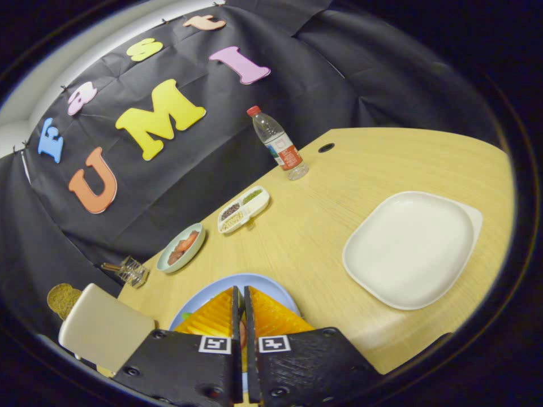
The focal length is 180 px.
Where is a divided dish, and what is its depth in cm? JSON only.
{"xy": [244, 209], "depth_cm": 48.0}
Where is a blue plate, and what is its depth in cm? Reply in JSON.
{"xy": [241, 281], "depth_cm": 22.8}
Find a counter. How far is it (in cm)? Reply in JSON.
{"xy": [320, 226], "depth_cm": 26.4}
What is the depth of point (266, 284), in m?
0.20
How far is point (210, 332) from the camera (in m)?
0.08
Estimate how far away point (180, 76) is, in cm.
58.5
